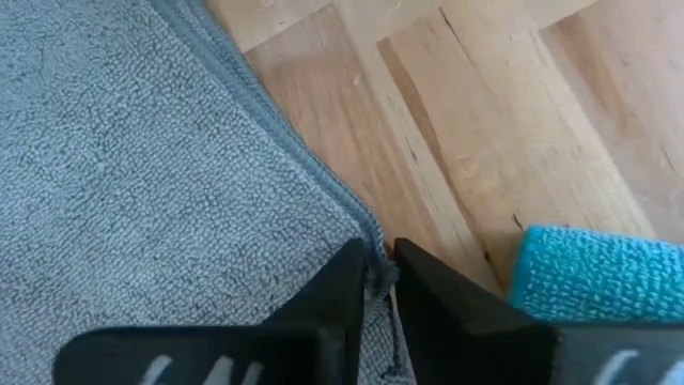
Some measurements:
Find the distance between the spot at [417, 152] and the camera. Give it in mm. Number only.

115

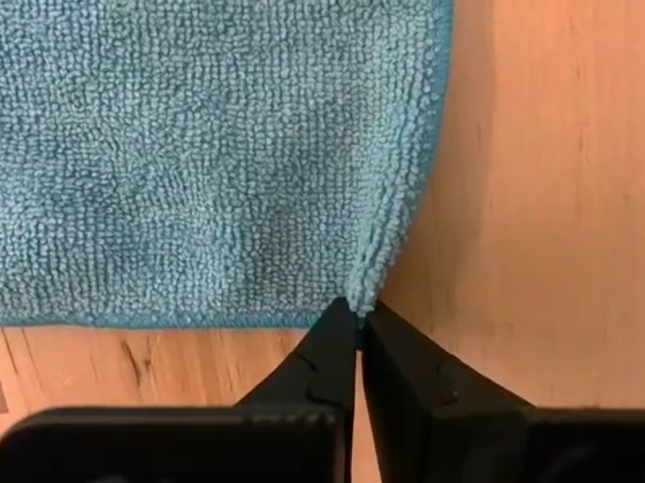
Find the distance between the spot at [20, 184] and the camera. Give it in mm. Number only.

94

